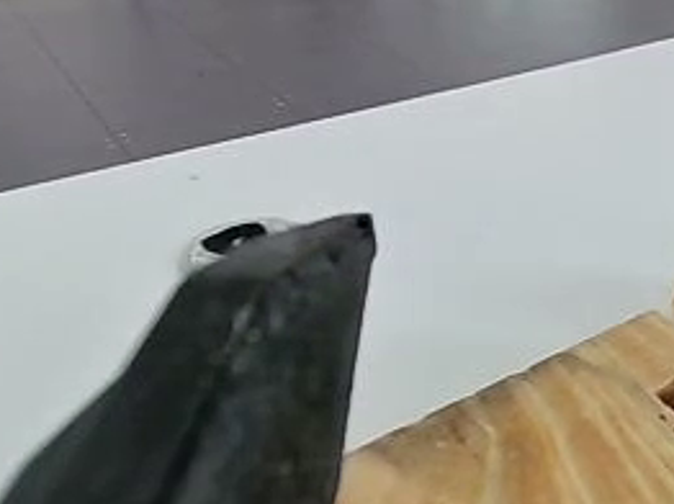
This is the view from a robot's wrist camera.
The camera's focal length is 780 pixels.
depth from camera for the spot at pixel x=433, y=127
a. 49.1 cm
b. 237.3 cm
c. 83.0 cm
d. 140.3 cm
a

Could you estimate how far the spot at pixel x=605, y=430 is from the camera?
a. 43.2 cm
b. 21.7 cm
b

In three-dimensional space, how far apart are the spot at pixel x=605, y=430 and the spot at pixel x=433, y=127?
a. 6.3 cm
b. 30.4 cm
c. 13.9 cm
b

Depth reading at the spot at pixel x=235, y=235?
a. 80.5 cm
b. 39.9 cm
b

